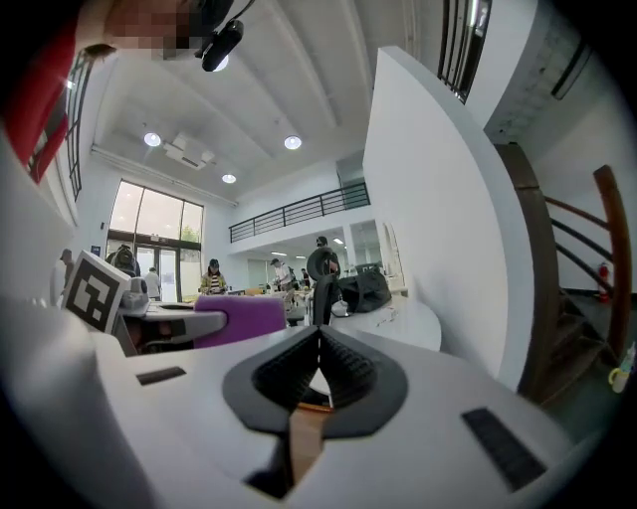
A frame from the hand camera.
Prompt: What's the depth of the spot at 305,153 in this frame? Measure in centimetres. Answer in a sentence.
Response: As far as I can tell, the spot at 305,153 is 438.6 cm from the camera.

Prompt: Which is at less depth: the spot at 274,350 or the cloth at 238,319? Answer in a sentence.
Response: Of the spot at 274,350 and the cloth at 238,319, the one in front from the camera's view is the spot at 274,350.

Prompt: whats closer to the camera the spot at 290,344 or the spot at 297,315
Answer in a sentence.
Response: Of the spot at 290,344 and the spot at 297,315, nearest the camera position is the spot at 290,344.

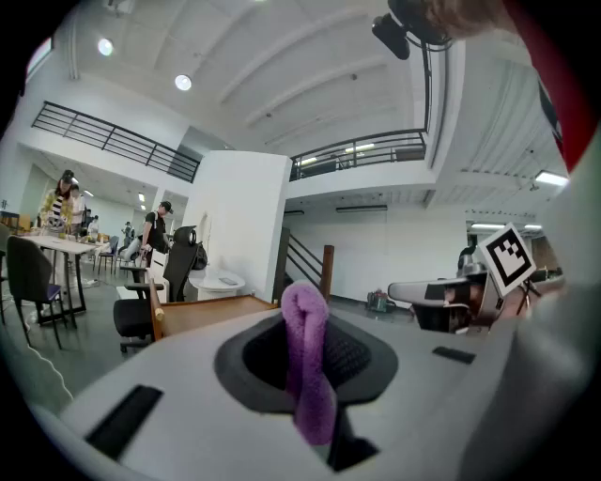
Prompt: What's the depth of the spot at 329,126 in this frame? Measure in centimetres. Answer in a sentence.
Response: As far as I can tell, the spot at 329,126 is 388.1 cm from the camera.

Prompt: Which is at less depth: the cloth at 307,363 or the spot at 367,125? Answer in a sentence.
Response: Of the cloth at 307,363 and the spot at 367,125, the one in front from the camera's view is the cloth at 307,363.

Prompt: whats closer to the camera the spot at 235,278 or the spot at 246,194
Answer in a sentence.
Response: Of the spot at 235,278 and the spot at 246,194, nearest the camera position is the spot at 235,278.

